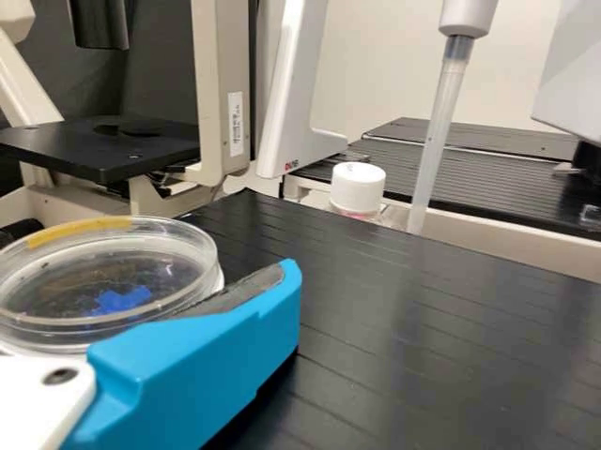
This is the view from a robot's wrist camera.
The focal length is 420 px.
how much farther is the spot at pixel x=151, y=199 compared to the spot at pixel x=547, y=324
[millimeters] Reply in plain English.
The depth of the spot at pixel x=151, y=199 exceeds that of the spot at pixel x=547, y=324 by 144mm.
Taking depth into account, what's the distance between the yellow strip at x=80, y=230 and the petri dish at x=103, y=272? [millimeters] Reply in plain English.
The vector from the yellow strip at x=80, y=230 to the petri dish at x=103, y=272 has a length of 34mm.
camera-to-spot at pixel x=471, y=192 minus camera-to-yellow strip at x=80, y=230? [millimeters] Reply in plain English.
Behind the yellow strip at x=80, y=230, at a greater camera distance, sits the spot at pixel x=471, y=192, by 155mm.
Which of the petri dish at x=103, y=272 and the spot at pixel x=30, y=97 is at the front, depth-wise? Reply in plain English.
Between the petri dish at x=103, y=272 and the spot at pixel x=30, y=97, the one closer to the camera is the petri dish at x=103, y=272.
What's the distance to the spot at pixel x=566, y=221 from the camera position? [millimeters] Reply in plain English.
Relative to the camera, the spot at pixel x=566, y=221 sits at a depth of 311mm.
